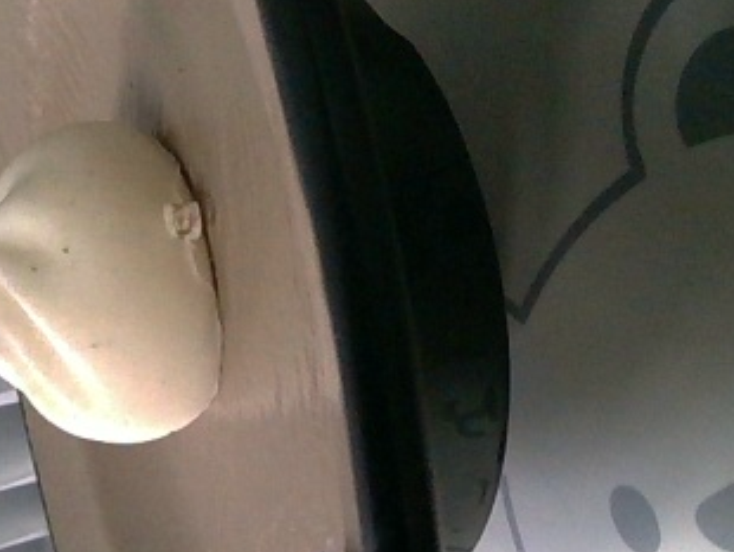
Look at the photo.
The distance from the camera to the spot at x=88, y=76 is 19.4 cm.
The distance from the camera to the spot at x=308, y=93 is 6.2 cm.
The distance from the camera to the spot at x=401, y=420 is 6.3 cm.
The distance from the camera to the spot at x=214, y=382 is 16.1 cm.
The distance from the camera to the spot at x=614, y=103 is 12.7 cm.
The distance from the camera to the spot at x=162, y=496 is 20.5 cm.
